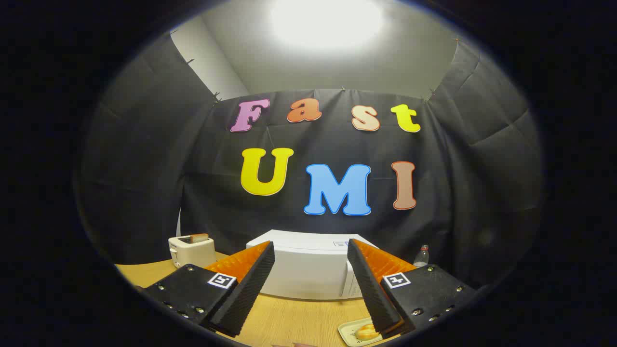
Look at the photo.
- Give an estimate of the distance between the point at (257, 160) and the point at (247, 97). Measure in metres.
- 0.706 meters
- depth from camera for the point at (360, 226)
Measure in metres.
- 0.711 meters
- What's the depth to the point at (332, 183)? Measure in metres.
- 0.788 meters
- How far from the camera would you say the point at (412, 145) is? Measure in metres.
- 0.806 meters
